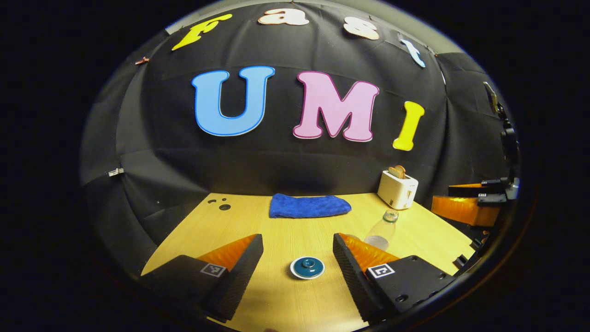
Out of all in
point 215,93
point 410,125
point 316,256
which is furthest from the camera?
point 410,125

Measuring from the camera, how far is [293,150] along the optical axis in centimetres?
57.8

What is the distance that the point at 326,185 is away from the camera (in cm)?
66.8

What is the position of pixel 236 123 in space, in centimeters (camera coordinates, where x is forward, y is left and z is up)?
(49.9, 21.9, 20.2)

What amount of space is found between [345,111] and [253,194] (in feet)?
1.955

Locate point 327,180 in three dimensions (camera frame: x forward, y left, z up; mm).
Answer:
(657, -146, -48)

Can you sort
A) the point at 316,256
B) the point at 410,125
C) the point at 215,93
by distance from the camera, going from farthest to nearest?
the point at 410,125 → the point at 215,93 → the point at 316,256

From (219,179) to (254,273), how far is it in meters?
0.492

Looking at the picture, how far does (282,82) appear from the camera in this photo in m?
0.453

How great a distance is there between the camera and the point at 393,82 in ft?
1.495

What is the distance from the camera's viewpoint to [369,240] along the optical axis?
0.244 meters

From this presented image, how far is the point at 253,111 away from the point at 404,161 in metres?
0.776

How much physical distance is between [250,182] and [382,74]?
838 millimetres

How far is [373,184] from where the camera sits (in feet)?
2.259

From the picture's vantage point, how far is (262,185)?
0.650 m

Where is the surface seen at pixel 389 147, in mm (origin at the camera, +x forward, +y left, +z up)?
(595, -451, 127)

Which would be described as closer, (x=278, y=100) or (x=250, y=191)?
(x=278, y=100)

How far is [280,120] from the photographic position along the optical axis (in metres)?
0.519

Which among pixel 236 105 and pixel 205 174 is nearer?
pixel 236 105

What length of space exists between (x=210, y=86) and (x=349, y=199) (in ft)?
2.771

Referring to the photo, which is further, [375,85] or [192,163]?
[192,163]

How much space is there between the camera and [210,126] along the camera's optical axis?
0.483m

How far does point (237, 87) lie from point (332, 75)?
0.365 meters
